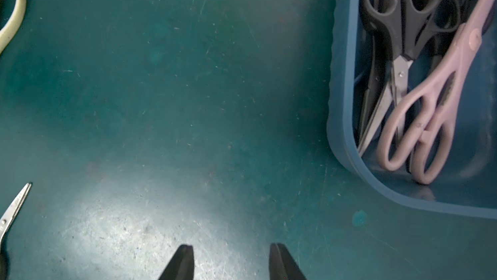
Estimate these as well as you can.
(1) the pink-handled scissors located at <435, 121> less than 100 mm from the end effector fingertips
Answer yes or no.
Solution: No.
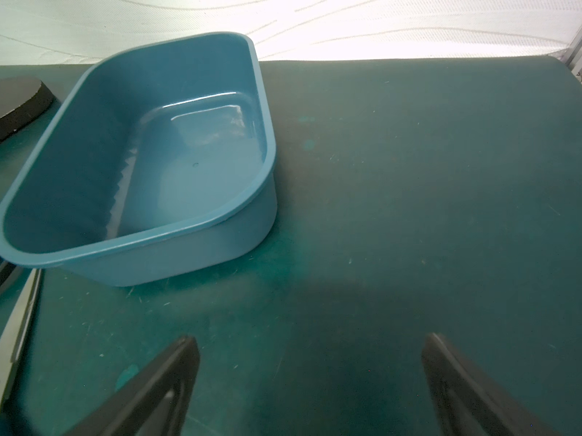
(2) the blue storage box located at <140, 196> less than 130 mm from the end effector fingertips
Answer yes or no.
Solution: No.
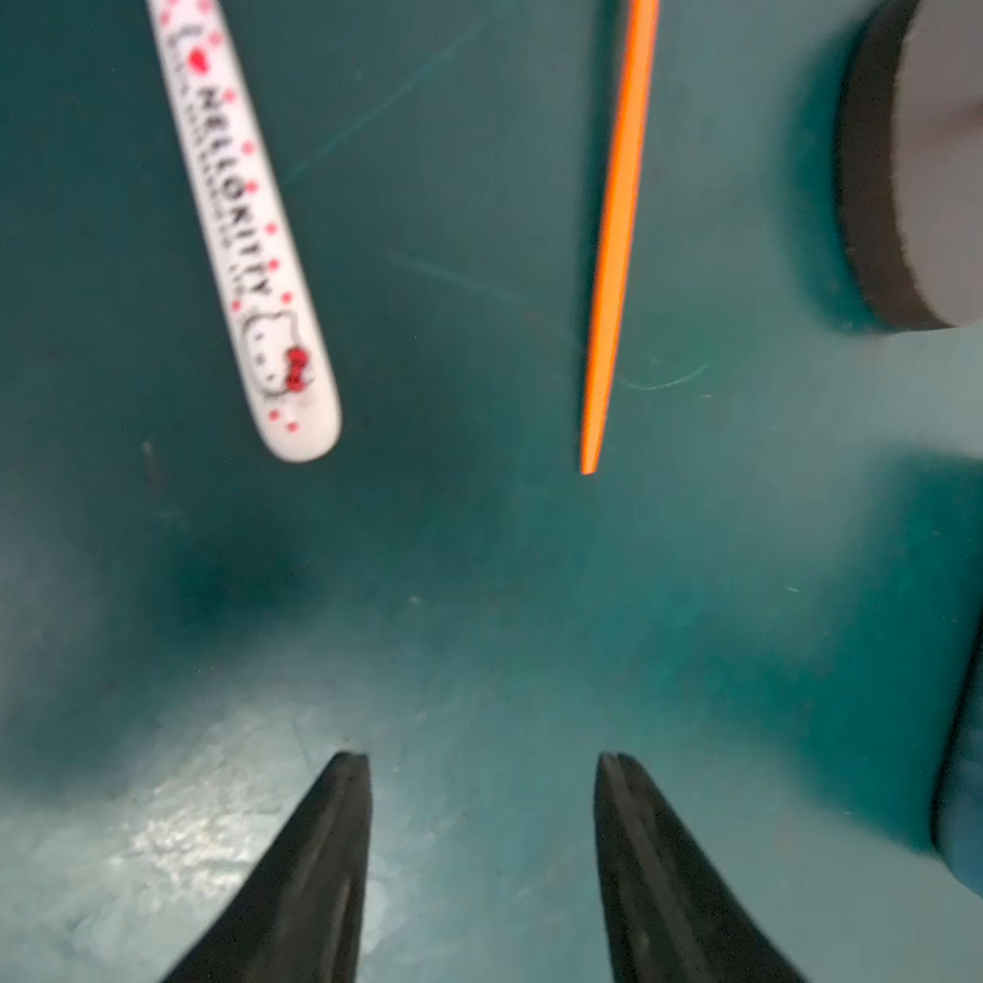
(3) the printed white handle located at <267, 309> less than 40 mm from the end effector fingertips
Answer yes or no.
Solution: No.
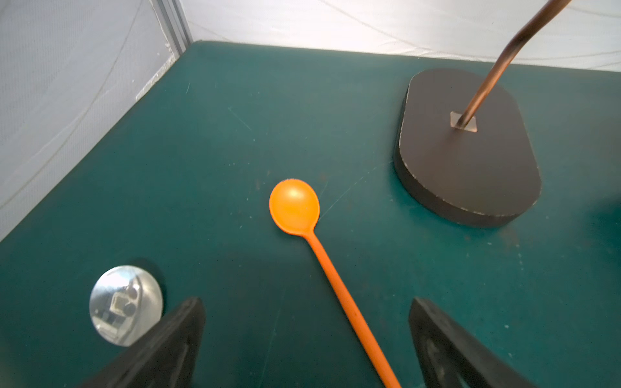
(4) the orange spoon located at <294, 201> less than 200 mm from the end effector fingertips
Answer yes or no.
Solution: Yes.
